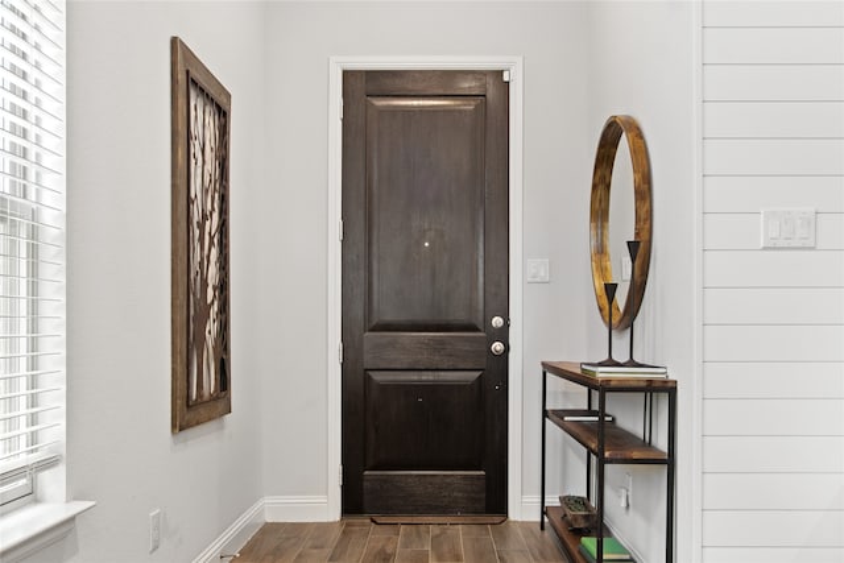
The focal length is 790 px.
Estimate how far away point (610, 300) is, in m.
2.953
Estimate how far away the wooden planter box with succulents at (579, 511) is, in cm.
332.0
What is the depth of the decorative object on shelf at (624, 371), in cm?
265.4
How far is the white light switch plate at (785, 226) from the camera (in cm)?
239.8
